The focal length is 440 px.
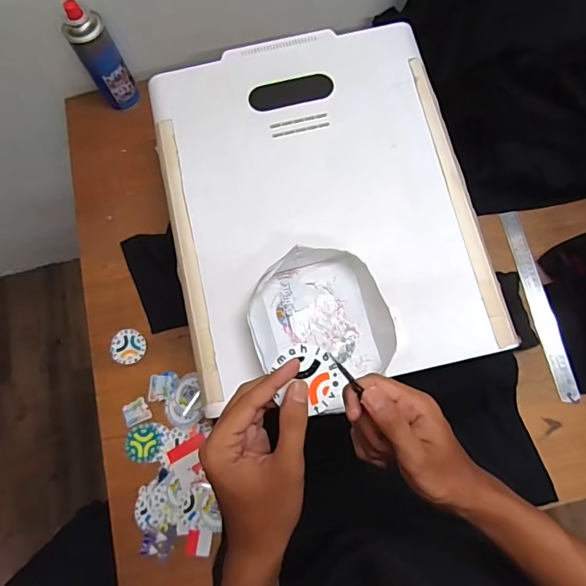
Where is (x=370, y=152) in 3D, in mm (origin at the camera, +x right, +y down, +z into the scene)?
(106, -193, 610)

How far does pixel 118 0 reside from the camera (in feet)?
2.673

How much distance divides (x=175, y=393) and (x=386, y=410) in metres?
0.455

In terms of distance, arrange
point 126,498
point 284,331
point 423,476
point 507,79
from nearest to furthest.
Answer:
point 423,476, point 284,331, point 507,79, point 126,498

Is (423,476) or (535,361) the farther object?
(535,361)

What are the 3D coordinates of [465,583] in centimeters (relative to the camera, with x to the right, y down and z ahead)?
(14.7, 24.8, 37.2)

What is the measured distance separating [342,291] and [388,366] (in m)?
0.109

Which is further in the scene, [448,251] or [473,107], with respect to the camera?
[473,107]

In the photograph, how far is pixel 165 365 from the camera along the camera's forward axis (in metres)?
0.725

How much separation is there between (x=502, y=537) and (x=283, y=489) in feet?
0.596

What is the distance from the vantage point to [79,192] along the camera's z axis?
0.812 m

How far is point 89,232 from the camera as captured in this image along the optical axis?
0.782 m

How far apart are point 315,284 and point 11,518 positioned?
1454 millimetres

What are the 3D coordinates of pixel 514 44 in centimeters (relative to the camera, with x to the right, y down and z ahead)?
(29.0, -32.5, 58.2)

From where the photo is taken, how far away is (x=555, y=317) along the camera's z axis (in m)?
0.701

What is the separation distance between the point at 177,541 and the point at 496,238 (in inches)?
27.50

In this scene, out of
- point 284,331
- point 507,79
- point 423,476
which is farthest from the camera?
point 507,79

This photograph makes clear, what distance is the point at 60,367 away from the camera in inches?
61.04

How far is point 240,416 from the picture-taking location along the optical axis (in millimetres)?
328

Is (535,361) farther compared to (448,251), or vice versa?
(535,361)

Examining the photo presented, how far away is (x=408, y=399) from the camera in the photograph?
1.162ft

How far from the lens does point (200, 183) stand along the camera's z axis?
618mm

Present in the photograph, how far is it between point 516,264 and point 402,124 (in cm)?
31.3
